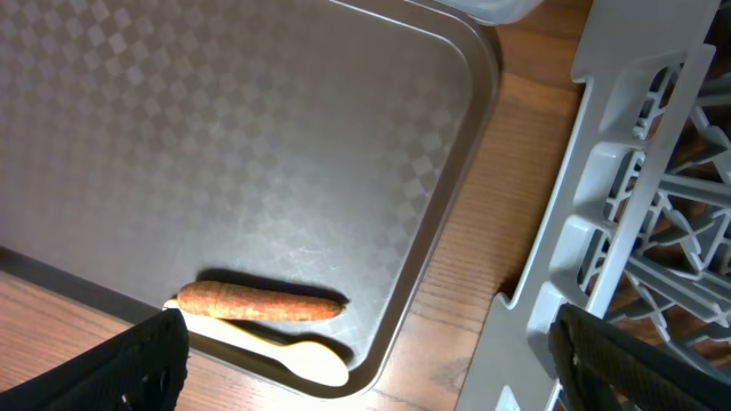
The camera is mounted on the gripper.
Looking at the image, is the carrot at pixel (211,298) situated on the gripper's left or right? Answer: left
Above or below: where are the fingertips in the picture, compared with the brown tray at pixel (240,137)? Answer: Below.
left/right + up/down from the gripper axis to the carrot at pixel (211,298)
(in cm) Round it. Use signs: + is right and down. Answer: -11, 11
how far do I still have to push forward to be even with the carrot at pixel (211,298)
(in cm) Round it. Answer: 15
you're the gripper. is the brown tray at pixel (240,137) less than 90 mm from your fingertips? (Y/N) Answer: N.
